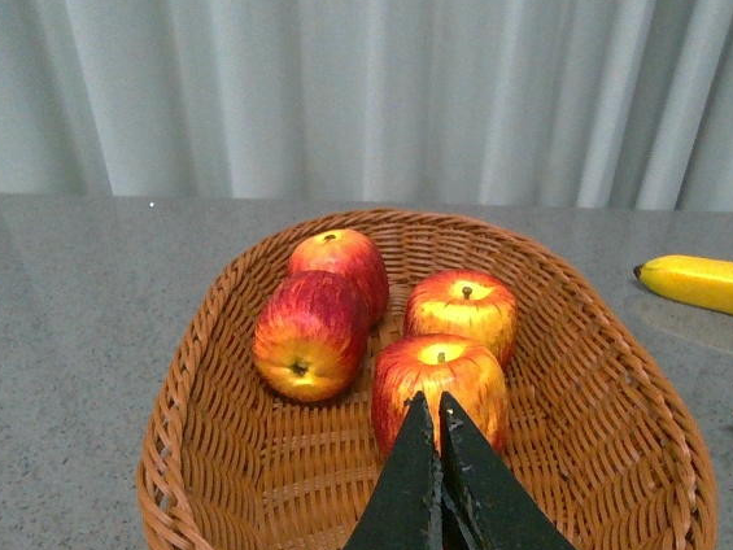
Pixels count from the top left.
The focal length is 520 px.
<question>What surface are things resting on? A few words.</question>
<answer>a grey speckled tabletop</answer>
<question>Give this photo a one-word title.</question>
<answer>Apples</answer>
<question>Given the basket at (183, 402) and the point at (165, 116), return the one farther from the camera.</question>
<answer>The point at (165, 116).</answer>
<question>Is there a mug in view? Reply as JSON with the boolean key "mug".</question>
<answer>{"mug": false}</answer>
